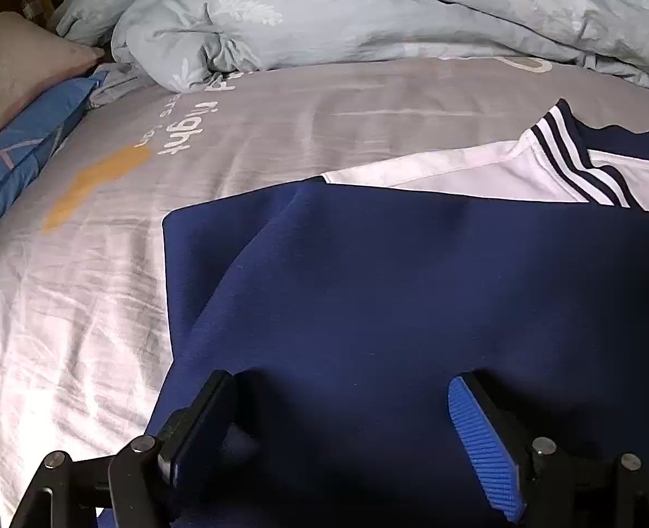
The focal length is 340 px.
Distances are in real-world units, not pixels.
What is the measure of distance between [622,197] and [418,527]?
0.202 meters

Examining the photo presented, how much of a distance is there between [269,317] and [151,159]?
223 mm

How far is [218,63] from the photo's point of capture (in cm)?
35.0

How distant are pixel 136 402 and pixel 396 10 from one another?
380 millimetres

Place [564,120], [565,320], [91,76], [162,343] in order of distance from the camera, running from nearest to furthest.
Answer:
[565,320]
[162,343]
[564,120]
[91,76]

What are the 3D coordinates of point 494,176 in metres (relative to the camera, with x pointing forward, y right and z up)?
(0.172, 0.097, 0.052)

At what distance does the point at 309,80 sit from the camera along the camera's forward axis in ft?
1.006

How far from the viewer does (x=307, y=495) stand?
8.9cm

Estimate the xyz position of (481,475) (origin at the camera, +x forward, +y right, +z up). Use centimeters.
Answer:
(7.3, 4.3, -5.8)

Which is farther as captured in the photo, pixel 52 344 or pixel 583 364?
pixel 52 344

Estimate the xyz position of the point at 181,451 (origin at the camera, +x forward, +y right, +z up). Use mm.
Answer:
(67, -35, -44)

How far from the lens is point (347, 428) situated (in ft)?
0.330

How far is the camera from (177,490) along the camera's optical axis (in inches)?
2.33

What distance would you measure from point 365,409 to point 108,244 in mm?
195

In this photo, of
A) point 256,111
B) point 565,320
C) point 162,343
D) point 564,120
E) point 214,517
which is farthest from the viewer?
point 256,111

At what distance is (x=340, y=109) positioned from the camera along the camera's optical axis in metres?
0.257

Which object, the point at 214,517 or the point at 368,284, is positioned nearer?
the point at 214,517

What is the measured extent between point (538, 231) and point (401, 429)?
10.6 centimetres

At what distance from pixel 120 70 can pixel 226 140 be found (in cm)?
46.5

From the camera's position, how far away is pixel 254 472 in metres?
0.095

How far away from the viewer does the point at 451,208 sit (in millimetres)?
150

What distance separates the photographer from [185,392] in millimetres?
113

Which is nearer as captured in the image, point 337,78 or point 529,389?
point 529,389
